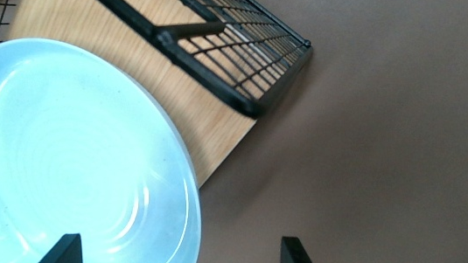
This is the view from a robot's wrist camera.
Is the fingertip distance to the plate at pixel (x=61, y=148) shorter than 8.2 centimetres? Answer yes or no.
No.
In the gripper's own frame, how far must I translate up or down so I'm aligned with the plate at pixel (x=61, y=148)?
Up 3.6 centimetres.
